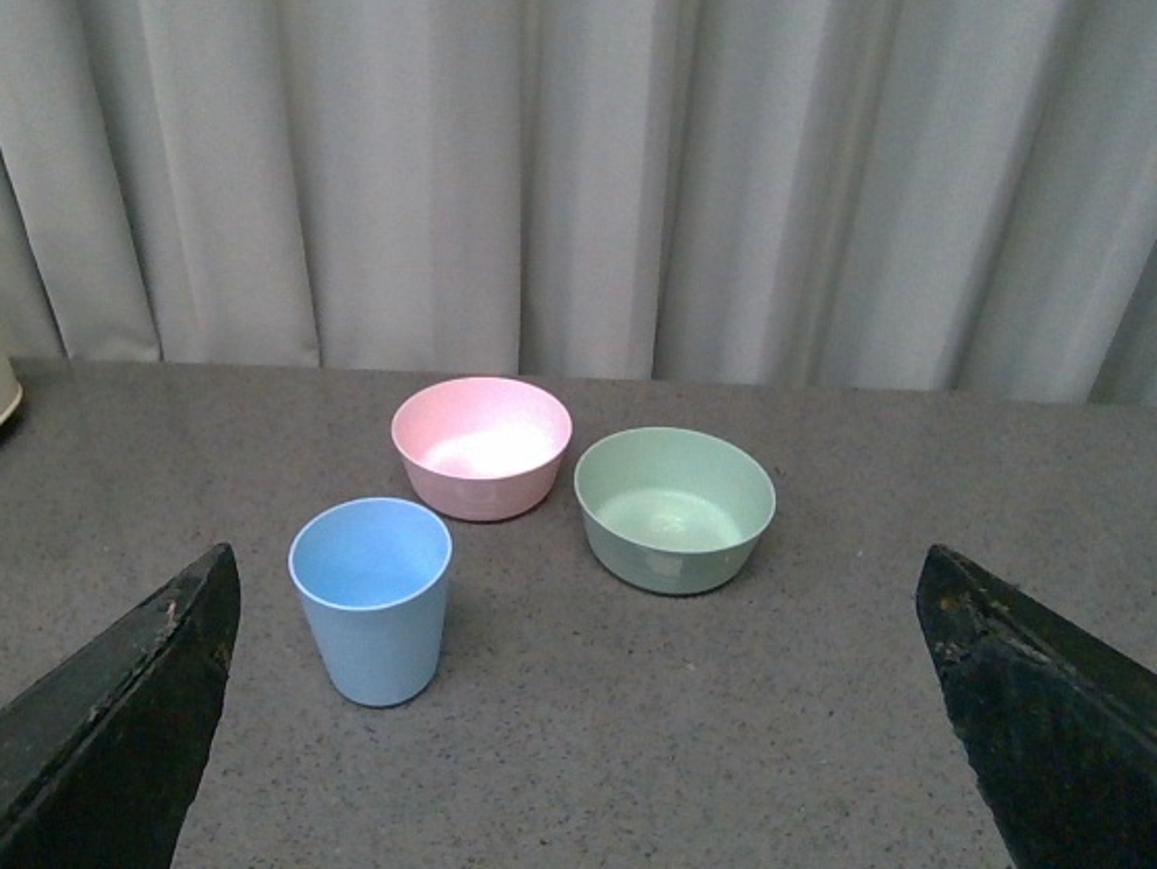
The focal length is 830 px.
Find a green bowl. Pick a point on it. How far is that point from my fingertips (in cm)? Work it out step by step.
Where the fingertips would meet: pixel (559, 566), depth ≈ 10.0 cm
Green bowl: pixel (674, 500), depth ≈ 54.5 cm
Forward = object depth − fingertip depth = 54.5 − 10.0 = 44.5 cm
Right of the fingertips ≈ 11.1 cm
Down from the fingertips ≈ 5.7 cm
Distance = √(forward² + right² + down²) = √(44.5² + 11.1² + 5.7²) = 46.2 cm
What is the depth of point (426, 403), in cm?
59.1
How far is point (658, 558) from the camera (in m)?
0.46
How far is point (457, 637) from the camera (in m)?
0.46
